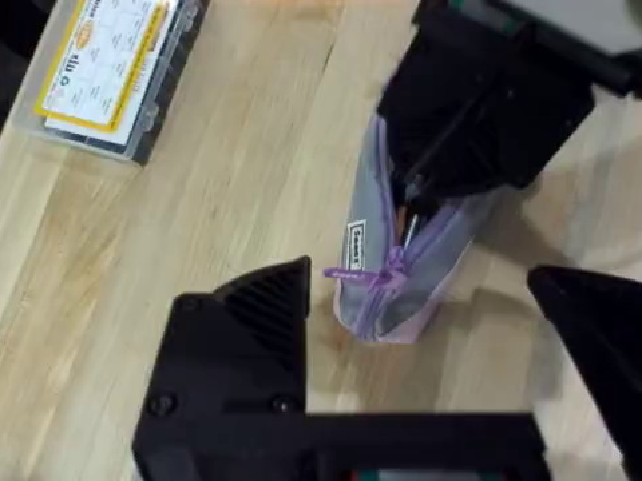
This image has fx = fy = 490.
Operator: Please tell me the depth of the yellow label seen at (107, 68) as seen from the camera. [mm]
Robot: It's roughly 451mm from the lens.
Operator: What distance is pixel (557, 249) from the camera at, in mm?
Robot: Its depth is about 382mm.
Operator: I'd like the distance from the camera to pixel (450, 191). [mm]
Robot: It's roughly 269mm from the lens.
Operator: Find the real distance, not the image one, between the yellow label seen at (107, 68) and pixel (313, 404). [mm]
Robot: That's roughly 355mm.
Operator: Report the depth value at pixel (64, 442). [mm]
Robot: It's roughly 422mm from the lens.
Operator: How much distance separates the camera from pixel (320, 229), in mm?
Robot: Close to 420mm.
Operator: Is pixel (541, 96) more than 390mm from where the picture was taken? (Y/N)
Robot: N.
Operator: With pixel (313, 404) as zero, what's the depth of pixel (211, 70), in mm?
Robot: My estimate is 81mm.
